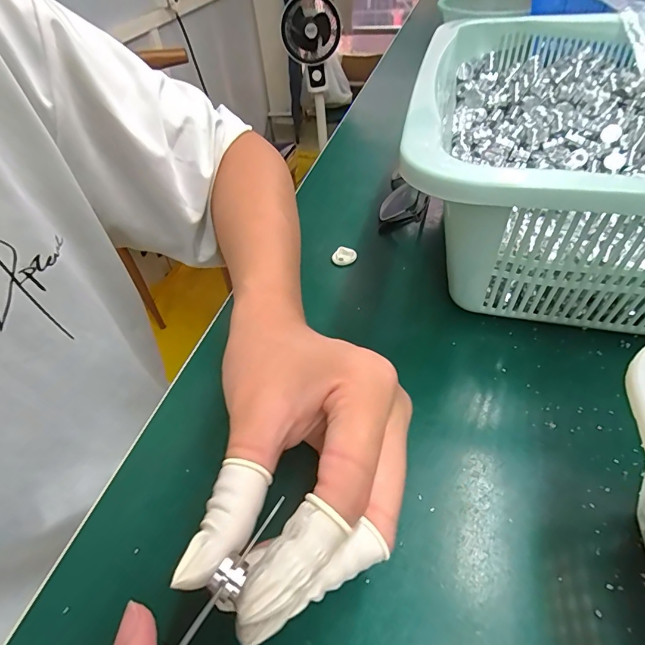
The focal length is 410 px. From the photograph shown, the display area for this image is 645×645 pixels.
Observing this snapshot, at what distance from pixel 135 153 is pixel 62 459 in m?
0.212

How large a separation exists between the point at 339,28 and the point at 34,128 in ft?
5.615

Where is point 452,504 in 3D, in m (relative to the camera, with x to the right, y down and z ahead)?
(0.063, 0.088, 0.200)

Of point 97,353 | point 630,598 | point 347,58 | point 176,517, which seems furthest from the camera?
point 347,58

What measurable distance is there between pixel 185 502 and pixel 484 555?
14.7 cm

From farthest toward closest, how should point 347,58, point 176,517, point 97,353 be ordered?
point 347,58, point 97,353, point 176,517

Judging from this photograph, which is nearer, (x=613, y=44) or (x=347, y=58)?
(x=613, y=44)

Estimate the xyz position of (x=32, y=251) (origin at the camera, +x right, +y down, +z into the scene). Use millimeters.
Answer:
(-171, -42, 243)

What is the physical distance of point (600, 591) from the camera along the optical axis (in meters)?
0.170

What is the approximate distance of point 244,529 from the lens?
14.6 cm

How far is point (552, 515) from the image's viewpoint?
0.193 meters

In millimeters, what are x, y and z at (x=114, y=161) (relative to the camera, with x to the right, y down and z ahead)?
(-145, -112, 288)

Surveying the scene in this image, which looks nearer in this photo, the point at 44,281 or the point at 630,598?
the point at 630,598

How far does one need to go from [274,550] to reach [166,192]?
0.869ft

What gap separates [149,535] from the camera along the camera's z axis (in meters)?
0.202

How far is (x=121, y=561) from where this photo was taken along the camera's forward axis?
0.640ft

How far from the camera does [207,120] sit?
0.332 meters

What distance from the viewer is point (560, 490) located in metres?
0.200

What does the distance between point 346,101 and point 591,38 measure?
1.870m

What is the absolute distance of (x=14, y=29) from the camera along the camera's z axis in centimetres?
21.3

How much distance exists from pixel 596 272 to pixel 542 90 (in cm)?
22.1

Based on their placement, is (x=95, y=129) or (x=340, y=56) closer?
(x=95, y=129)

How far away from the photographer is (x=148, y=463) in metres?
0.223
